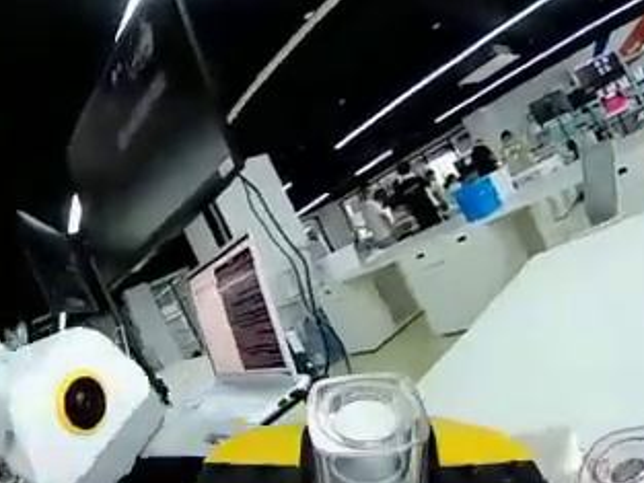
(1) Does the camera see the surface at x=99, y=208 from a shorter distance than the surface at x=157, y=323?
Solution: Yes
(2) Find how much deeper the surface at x=278, y=75 is than the surface at x=305, y=15 in this image. Tell me briefly.
Solution: It's 0.73m farther away.
(3) Estimate how far from the lens the surface at x=634, y=120 is. Tell me briefly.
Solution: Its depth is about 3.61m.
(4) Let me know the depth of the surface at x=149, y=161. Tell me briefly.
Solution: 0.63m or so.
(5) What depth does the camera see the surface at x=287, y=278 at? Tell me briefly.
Solution: Approximately 4.29m.
